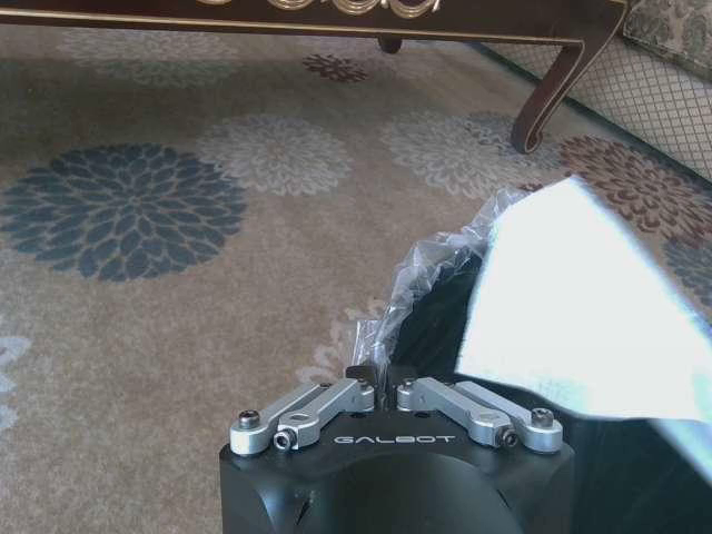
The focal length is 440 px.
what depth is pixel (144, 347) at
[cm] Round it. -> Somewhere near 57 cm.
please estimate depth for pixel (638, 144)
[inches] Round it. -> Maybe 60 in.
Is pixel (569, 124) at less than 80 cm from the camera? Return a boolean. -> False
